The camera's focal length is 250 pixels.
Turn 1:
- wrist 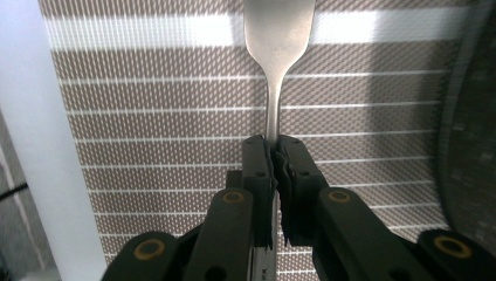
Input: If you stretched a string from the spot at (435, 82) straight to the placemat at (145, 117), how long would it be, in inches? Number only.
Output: 4.8
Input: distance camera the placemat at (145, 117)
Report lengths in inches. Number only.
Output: 4.3
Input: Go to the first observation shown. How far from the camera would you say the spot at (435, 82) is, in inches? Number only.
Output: 4.1
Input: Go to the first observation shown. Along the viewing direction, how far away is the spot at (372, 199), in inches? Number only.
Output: 4.9
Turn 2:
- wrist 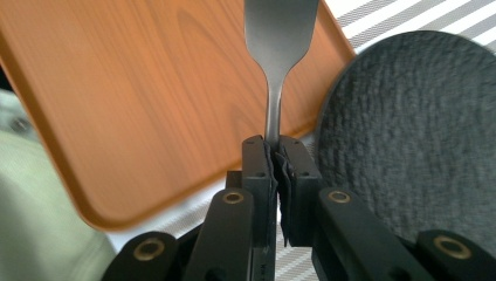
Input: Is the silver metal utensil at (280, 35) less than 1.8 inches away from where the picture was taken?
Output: no
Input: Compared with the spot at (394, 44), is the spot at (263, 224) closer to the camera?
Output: yes
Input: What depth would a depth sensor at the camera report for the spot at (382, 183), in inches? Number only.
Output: 8.5
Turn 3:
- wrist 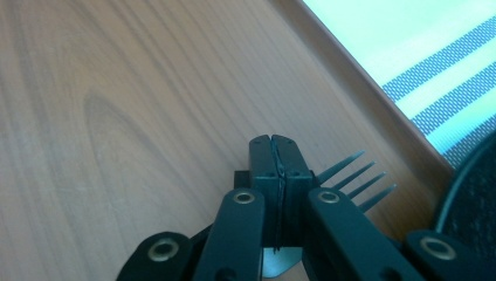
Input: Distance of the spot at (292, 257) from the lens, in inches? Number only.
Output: 3.4
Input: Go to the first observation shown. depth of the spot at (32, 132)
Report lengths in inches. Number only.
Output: 4.3
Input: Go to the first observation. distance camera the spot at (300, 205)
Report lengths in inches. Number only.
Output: 3.0
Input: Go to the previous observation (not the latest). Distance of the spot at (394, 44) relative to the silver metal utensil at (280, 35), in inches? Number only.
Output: 6.5
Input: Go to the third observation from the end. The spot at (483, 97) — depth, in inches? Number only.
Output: 3.5
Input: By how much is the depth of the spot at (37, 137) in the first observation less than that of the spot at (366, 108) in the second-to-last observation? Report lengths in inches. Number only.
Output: 4.0
